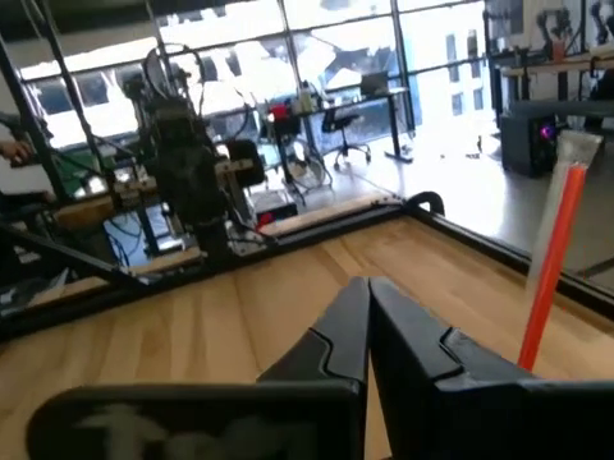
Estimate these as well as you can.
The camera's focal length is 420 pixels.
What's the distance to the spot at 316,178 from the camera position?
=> approx. 437cm
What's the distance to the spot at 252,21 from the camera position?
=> approx. 456cm
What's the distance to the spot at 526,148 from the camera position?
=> approx. 322cm
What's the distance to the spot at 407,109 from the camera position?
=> approx. 479cm
